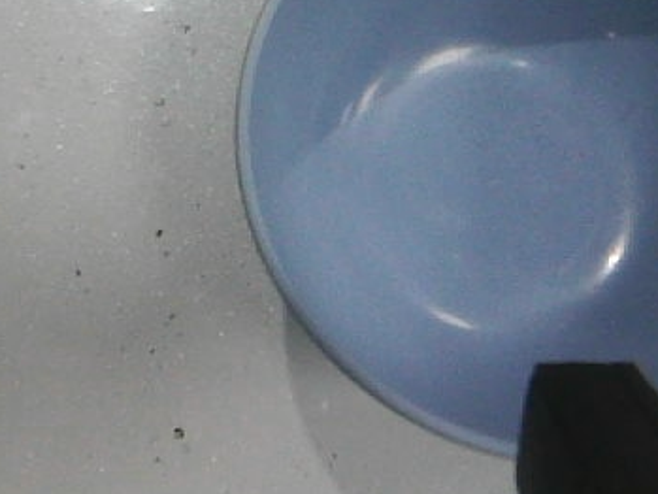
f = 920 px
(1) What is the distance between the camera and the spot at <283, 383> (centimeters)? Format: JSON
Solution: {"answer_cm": 24.5}
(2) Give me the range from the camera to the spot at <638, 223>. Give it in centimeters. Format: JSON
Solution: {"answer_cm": 25.1}
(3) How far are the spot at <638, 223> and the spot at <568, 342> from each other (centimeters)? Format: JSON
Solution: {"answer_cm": 3.7}
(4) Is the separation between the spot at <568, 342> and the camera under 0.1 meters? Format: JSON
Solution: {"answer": false}
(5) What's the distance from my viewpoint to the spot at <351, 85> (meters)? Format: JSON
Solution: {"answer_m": 0.249}
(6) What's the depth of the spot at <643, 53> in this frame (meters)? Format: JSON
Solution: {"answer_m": 0.247}
